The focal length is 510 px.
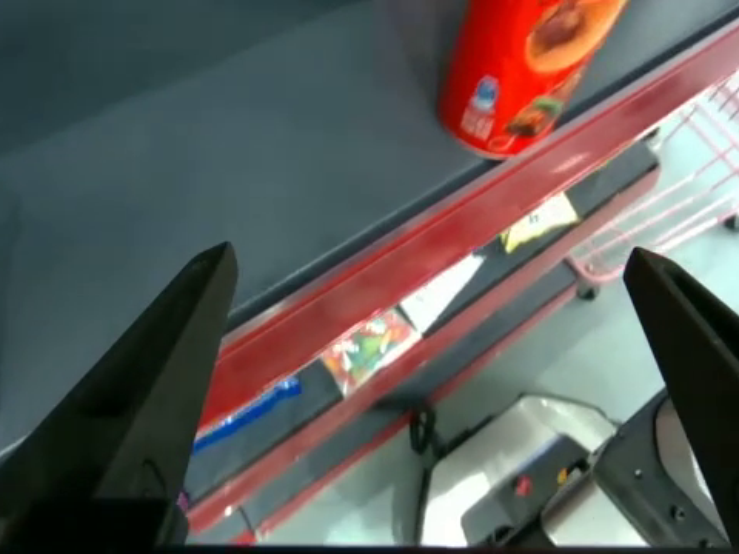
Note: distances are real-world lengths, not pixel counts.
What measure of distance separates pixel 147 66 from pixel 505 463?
2.774 feet

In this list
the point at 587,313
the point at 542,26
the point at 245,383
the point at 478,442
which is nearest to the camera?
the point at 542,26

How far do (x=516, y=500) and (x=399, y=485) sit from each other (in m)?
0.26

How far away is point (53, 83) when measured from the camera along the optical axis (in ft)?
0.93

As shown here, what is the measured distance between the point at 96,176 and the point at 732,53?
1.342ft

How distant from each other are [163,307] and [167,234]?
16.1 centimetres

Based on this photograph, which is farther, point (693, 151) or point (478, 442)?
point (693, 151)

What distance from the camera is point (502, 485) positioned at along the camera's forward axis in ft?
2.91

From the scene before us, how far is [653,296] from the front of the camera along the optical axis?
110 mm

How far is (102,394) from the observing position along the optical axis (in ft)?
0.27

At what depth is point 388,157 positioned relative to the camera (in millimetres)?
273

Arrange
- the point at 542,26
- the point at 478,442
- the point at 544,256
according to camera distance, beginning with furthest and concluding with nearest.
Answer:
the point at 478,442 > the point at 544,256 > the point at 542,26

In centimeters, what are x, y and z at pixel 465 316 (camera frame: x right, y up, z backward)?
(13.4, -5.5, -69.7)

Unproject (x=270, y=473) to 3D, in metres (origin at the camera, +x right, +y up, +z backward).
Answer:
(-0.121, -0.240, -0.619)

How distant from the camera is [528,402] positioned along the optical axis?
94.9cm

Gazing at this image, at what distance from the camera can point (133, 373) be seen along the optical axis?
8.7cm

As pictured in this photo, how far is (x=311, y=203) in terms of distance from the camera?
0.850 feet

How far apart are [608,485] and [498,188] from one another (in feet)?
0.76

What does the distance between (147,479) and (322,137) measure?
0.731 feet

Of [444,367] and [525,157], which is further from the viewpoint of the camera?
[444,367]

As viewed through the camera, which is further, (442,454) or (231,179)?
(442,454)

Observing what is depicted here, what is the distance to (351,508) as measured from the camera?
1018 millimetres

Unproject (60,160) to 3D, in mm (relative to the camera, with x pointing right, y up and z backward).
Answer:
(-156, 59, -263)
